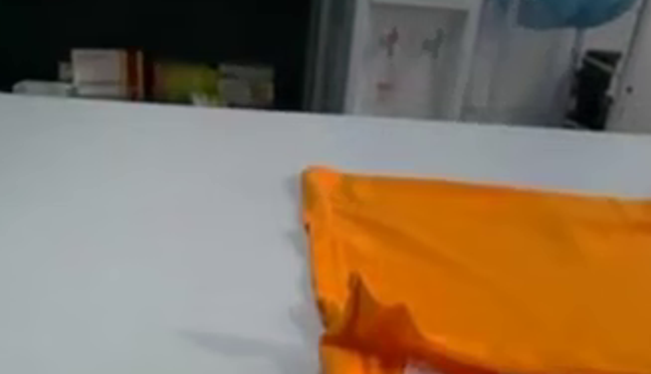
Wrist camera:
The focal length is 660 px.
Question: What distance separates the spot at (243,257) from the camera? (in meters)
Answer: Its depth is about 0.378 meters.

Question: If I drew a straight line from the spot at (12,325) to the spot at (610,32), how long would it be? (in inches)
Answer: Roughly 79.9 inches.

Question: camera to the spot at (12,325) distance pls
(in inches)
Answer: The spot at (12,325) sits about 11.8 inches away.

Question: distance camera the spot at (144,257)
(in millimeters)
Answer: Its depth is about 367 millimeters.

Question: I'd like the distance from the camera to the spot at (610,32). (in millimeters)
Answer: Estimated at 1992 millimeters.

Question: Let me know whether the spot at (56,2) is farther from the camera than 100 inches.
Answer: No

